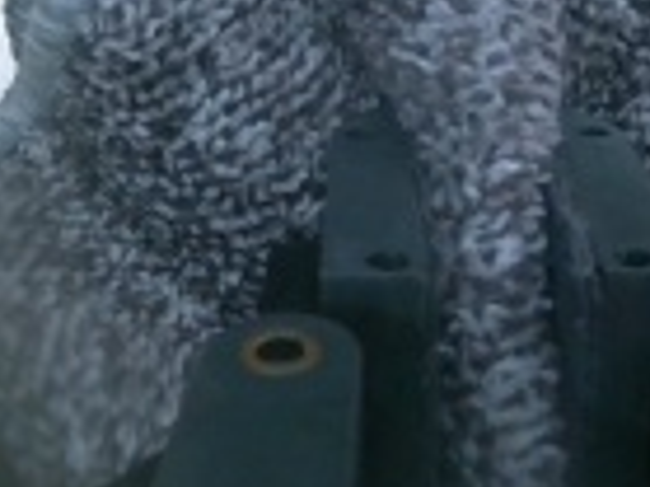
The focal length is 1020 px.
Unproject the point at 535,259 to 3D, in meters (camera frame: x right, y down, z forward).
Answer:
(0.016, 0.001, 0.076)

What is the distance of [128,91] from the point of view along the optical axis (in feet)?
0.28

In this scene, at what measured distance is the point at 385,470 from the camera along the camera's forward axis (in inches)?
2.92

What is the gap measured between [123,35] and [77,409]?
0.104 ft

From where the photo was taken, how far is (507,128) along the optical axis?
0.07 meters

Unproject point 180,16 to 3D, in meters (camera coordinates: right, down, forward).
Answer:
(-0.012, -0.019, 0.084)

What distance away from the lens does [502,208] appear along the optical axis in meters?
0.07

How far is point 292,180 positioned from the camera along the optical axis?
0.09m

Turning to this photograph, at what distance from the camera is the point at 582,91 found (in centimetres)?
9.0

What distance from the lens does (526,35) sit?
0.07m

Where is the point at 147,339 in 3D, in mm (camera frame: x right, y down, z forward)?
(-15, 8, 88)

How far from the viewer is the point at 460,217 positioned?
0.247 ft

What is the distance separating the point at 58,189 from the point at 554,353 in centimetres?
4.5

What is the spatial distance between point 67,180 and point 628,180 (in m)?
0.05

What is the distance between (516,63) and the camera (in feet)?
0.24
